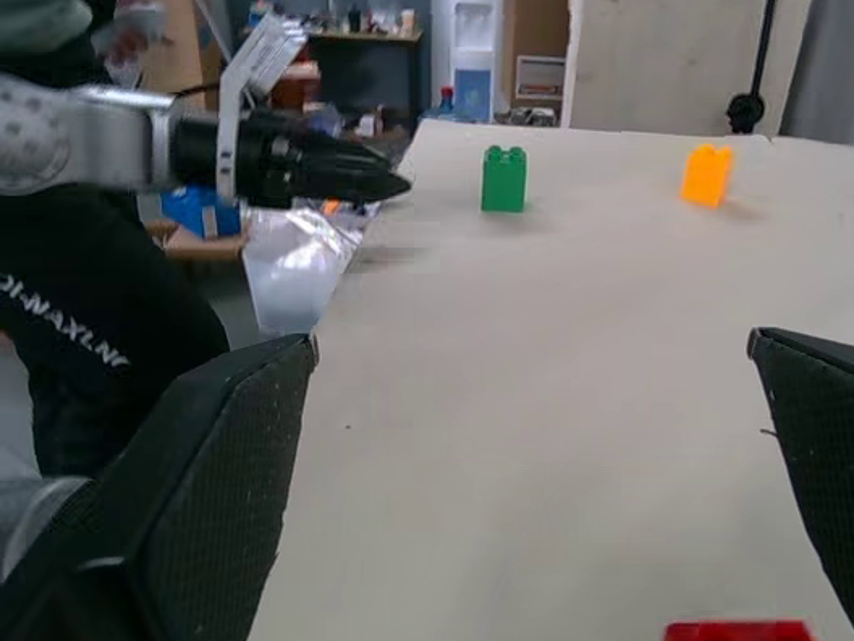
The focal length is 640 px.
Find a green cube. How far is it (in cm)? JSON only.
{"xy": [505, 170], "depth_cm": 47.0}
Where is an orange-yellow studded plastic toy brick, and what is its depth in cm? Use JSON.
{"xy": [709, 165], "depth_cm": 52.1}
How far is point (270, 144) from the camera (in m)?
0.39
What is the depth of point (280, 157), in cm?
38.8
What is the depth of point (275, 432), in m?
0.09
